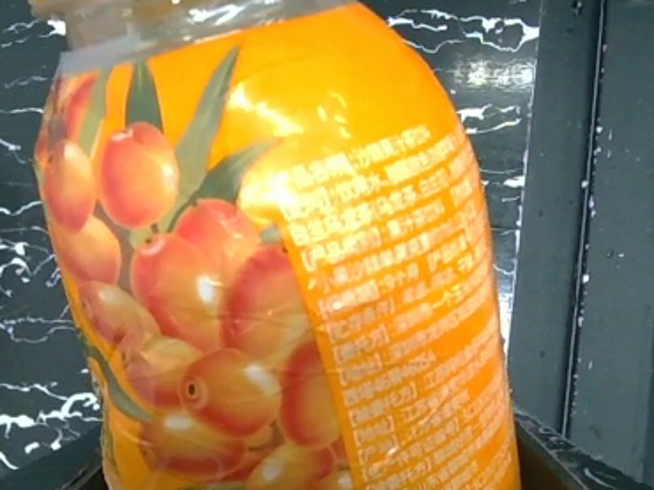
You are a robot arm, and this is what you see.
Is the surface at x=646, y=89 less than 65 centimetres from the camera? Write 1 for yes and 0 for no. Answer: 1
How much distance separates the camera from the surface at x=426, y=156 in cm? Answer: 8.3 centimetres.
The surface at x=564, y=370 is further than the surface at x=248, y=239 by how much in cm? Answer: 36.4 centimetres.
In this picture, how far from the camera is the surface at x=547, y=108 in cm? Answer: 47.6 centimetres.
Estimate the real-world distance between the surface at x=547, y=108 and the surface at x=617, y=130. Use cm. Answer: 4.9 centimetres.
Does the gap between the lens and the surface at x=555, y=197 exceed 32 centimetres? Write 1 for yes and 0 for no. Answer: 1
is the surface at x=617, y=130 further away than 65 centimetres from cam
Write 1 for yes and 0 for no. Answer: 0
